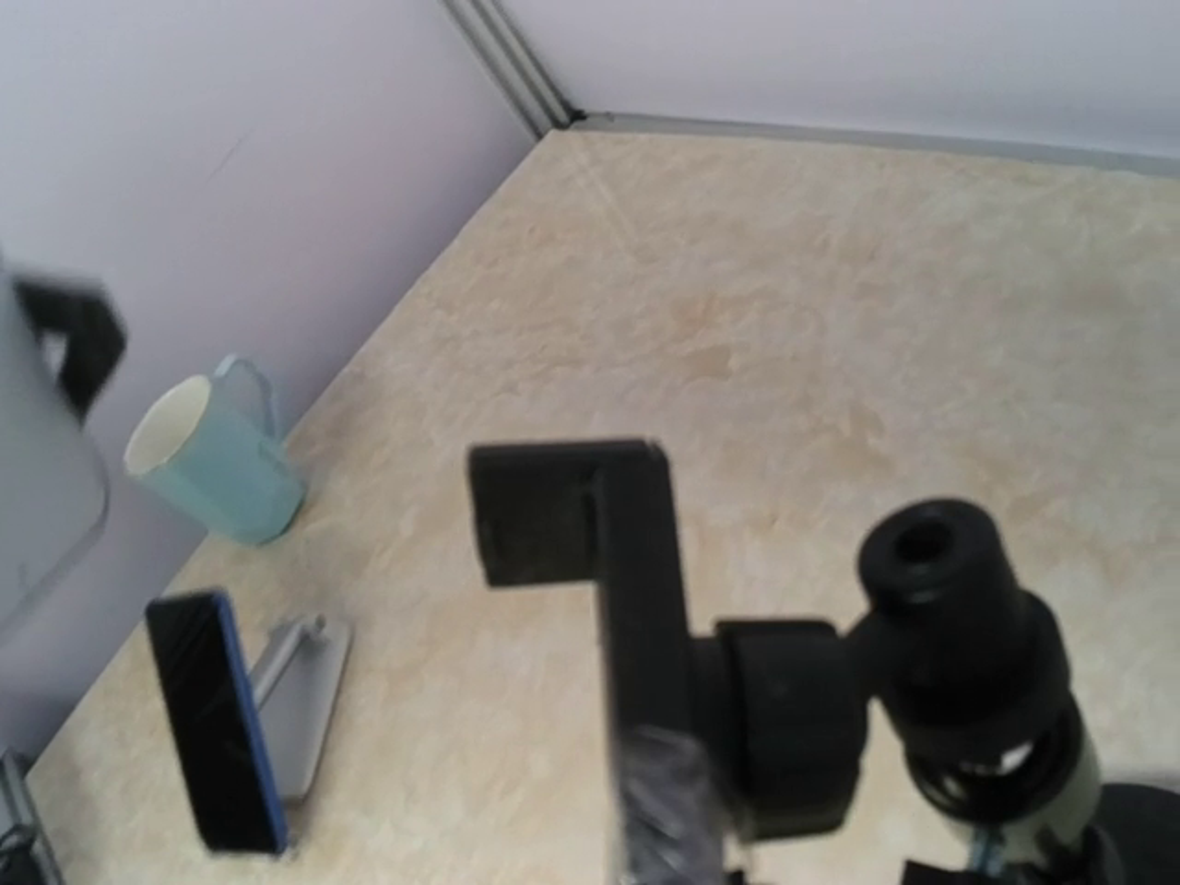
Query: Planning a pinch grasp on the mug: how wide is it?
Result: I'd estimate 124 mm.
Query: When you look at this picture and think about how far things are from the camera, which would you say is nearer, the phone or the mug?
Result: The phone is closest.
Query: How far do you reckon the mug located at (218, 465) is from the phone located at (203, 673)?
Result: Close to 170 mm.
